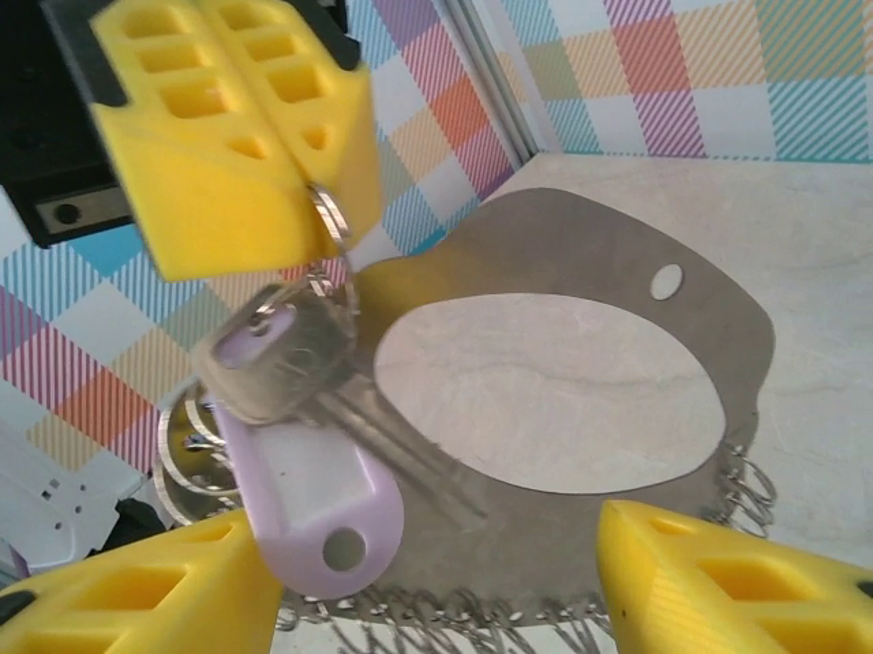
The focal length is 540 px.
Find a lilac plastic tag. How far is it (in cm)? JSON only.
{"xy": [307, 497], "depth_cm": 8.5}
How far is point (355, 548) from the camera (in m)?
0.089
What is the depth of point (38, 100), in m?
0.123
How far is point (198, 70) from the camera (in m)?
0.096
